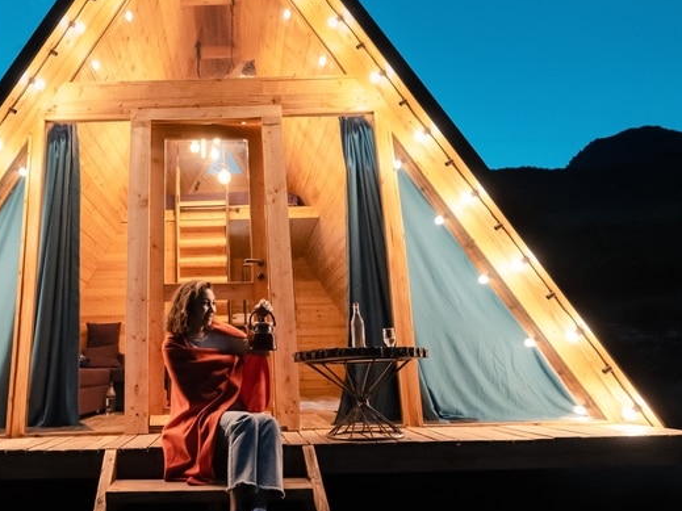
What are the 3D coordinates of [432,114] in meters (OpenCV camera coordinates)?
(0.69, -1.11, 4.93)

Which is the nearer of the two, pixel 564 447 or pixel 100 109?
pixel 564 447

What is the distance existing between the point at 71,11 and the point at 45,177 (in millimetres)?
1376

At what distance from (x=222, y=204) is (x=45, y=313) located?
11.4 ft

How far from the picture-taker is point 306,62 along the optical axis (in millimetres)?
6120

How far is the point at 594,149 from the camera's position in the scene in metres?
42.2

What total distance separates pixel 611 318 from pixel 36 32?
52.9 ft

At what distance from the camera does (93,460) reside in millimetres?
3448

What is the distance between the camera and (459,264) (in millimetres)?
5490

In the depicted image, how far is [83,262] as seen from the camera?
24.5 feet

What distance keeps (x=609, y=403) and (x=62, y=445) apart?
3956 millimetres

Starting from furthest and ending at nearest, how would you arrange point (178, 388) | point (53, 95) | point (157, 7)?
1. point (157, 7)
2. point (53, 95)
3. point (178, 388)

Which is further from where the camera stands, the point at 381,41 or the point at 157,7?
the point at 157,7

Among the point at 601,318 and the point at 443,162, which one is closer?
the point at 443,162

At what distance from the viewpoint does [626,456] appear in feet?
13.4

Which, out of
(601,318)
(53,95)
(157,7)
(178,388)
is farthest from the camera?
(601,318)

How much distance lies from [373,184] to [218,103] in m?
1.47

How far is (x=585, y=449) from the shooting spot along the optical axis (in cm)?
402

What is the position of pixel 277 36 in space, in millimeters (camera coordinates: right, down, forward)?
(-669, -2329, 6308)

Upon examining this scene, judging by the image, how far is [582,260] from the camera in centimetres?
2103

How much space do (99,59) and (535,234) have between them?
4086 mm

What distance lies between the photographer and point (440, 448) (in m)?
3.86

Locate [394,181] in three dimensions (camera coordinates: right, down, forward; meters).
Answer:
(0.42, -0.62, 5.24)
